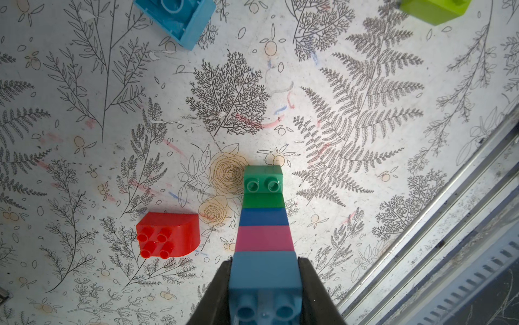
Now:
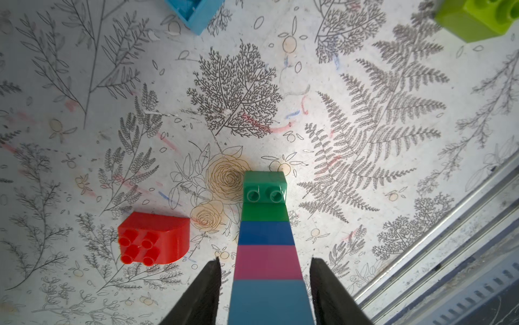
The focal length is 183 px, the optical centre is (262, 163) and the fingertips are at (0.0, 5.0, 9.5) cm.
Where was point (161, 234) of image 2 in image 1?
[173, 229]
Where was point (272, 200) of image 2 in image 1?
[270, 190]
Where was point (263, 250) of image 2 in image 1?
[261, 231]
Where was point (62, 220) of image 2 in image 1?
[88, 224]
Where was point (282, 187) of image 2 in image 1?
[279, 178]
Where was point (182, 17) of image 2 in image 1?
[175, 37]
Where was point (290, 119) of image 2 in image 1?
[278, 114]
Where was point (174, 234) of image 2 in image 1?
[185, 228]
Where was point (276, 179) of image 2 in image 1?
[273, 171]
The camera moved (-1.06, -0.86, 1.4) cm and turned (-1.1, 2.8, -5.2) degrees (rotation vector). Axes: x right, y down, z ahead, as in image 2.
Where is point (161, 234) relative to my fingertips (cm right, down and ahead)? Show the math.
In image 1: (173, 229)
Lens distortion: small
Corrected for the turn = (173, 229) rotated by (1.1, -2.8, 5.2) degrees = (157, 218)
Parallax in y = 218 - 234 = -16 px
Pixels from centre = 218 - 163 = 55 px
Depth = (focal length * move down - pixels from centre * move ahead) / parallax = (183 * (-0.86) - 55 * 1.4) / (-16) = (-157.38 - 77) / (-16) = -234.38 / (-16) = 14.6 cm
Right of the camera ≈ -8.1 cm
Down from the camera ≈ 5.3 cm
Offset = (right, down, depth) - fingertips = (-8.1, 5.3, 14.6) - (0.0, 5.0, 9.5) = (-8.1, 0.3, 5.1) cm
If I closed now, would that point be between the fingertips? no
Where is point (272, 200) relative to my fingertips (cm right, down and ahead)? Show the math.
In image 1: (270, 190)
Lens distortion: small, but non-square pixels can throw off triangulation
Depth by eye ≈ 12.7 cm
Right of the camera ≈ 0.7 cm
Down from the camera ≈ 2.4 cm
Offset = (right, down, depth) - fingertips = (0.7, 2.4, 12.7) - (0.0, 5.0, 9.5) = (0.7, -2.6, 3.2) cm
If I closed now, would that point be between the fingertips? no
